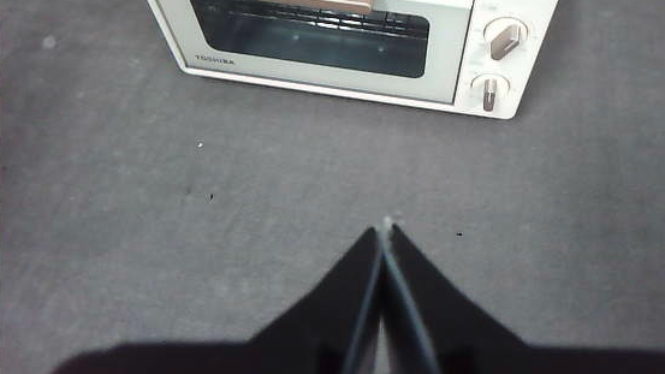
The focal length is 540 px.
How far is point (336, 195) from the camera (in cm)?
54.6
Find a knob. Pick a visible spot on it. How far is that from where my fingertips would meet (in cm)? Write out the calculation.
Where the fingertips would meet: pixel (386, 238), depth: about 13.4 cm
Knob: pixel (504, 33), depth: about 45.6 cm
Ahead = object depth - fingertip depth = 45.6 - 13.4 = 32.2 cm
Right of the fingertips: about 9.9 cm
Down from the fingertips: about -11.1 cm
Straight-line distance = sqrt(ahead^2 + right^2 + down^2) = sqrt(32.2^2 + 9.9^2 + (-11.1)^2) = 35.5 cm
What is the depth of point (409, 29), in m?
0.483
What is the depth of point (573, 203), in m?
0.552
